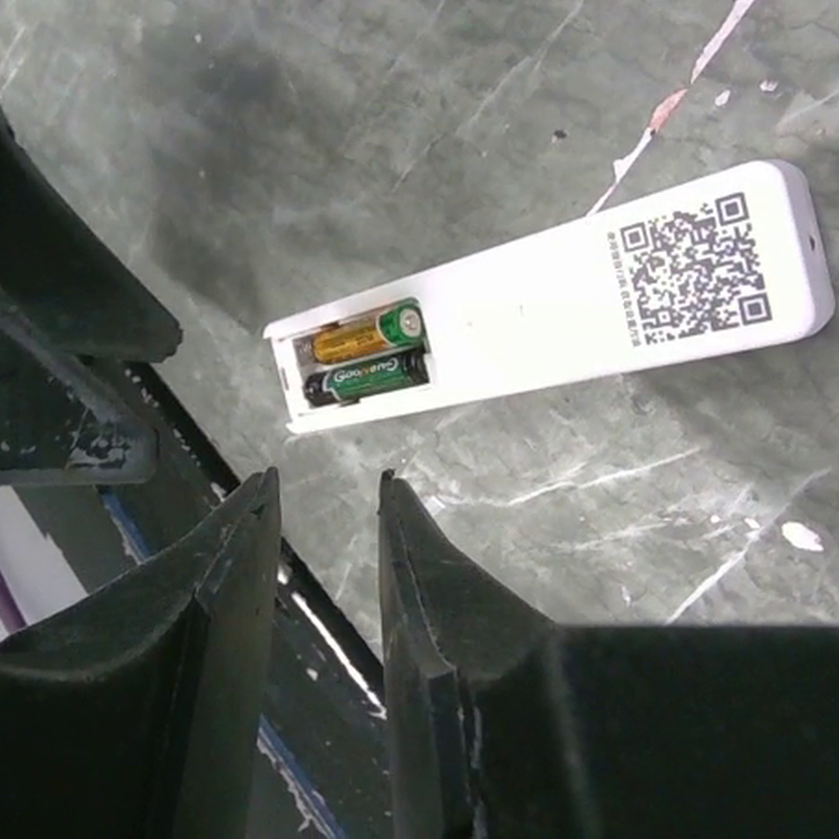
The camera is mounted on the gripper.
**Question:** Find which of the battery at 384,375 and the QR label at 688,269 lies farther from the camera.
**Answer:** The battery is further away.

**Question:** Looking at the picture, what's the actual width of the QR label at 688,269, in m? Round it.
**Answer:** About 0.03 metres, judging by the image.

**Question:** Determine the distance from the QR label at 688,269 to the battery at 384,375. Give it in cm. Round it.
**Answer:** My estimate is 9 centimetres.

